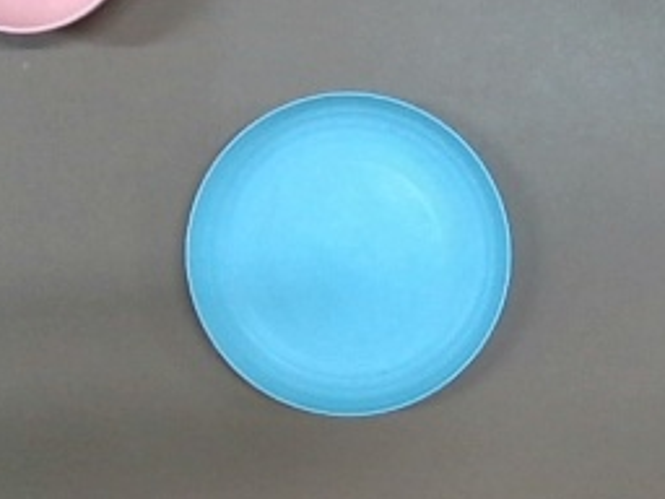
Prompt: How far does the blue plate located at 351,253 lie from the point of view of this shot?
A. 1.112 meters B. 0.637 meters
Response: B

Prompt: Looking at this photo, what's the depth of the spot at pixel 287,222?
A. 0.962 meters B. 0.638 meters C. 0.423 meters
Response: B

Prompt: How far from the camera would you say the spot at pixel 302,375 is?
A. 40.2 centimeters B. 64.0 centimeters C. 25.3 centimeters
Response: B

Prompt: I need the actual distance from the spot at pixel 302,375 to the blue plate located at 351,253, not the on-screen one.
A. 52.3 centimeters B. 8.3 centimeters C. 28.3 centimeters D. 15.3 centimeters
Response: B

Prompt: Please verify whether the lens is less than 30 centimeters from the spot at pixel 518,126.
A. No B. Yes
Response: A

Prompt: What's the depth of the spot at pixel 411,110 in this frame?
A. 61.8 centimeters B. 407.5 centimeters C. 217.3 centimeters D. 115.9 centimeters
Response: A

